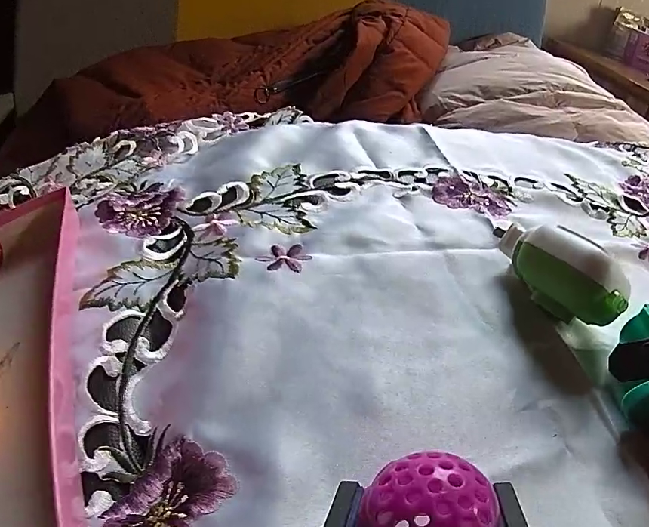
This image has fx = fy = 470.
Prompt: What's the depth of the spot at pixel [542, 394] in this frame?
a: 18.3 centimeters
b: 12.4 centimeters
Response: a: 18.3 centimeters

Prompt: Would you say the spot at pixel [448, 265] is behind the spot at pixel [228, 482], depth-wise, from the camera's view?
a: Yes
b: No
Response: a: Yes

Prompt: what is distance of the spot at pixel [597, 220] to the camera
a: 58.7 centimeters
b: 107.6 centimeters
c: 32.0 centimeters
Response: c: 32.0 centimeters

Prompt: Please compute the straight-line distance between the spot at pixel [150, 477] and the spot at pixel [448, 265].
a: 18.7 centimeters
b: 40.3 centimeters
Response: a: 18.7 centimeters

